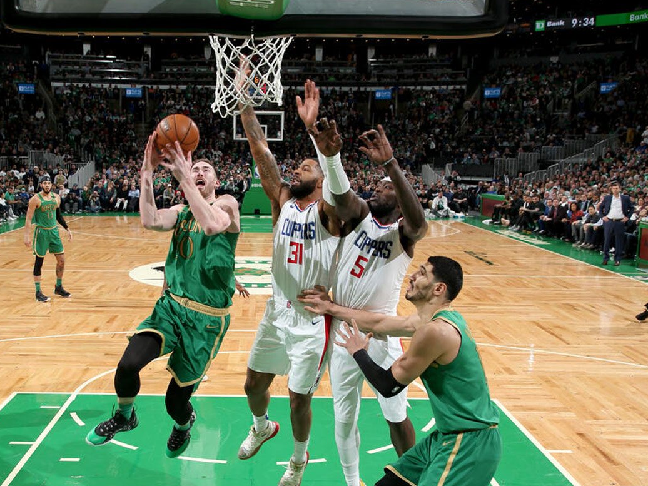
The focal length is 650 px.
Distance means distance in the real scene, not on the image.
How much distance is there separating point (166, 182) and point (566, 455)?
67.1 feet

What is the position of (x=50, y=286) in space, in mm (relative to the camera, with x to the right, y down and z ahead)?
(-4424, 699, 10544)

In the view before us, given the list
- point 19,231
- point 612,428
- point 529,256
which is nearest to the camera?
point 612,428

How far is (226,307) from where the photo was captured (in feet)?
14.7

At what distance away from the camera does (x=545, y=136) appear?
1167 inches

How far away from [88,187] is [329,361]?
22.5 m

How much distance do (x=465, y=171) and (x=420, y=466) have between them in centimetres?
2670

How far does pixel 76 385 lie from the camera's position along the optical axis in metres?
6.04

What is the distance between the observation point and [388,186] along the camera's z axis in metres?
4.20

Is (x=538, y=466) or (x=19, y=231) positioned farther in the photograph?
(x=19, y=231)

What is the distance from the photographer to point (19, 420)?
5238 mm

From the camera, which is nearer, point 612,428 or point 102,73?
point 612,428

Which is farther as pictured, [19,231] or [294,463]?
[19,231]

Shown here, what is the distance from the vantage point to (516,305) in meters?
9.74

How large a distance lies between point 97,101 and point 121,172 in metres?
8.75

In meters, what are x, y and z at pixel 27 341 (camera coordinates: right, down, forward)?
(-3.37, 1.12, 7.41)

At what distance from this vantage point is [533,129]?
29962 mm

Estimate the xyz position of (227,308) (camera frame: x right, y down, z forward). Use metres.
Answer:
(-0.68, 0.45, 4.53)

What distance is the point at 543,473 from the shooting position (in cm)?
454

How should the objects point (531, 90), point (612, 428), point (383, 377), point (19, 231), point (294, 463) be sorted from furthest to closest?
point (531, 90) > point (19, 231) > point (612, 428) > point (294, 463) > point (383, 377)

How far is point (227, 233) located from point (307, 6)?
7.67 feet

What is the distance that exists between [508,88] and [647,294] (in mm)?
23723

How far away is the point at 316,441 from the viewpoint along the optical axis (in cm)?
504
